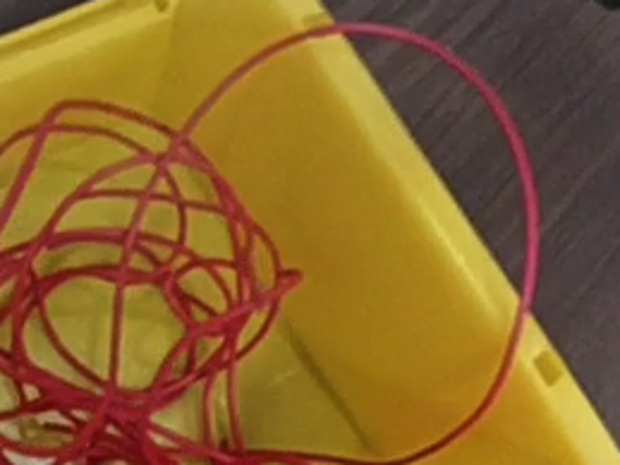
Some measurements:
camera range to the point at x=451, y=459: 18.5 centimetres
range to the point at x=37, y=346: 19.7 centimetres
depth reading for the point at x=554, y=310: 26.7 centimetres
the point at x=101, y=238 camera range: 20.1 centimetres
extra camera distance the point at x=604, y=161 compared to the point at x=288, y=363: 8.6 centimetres
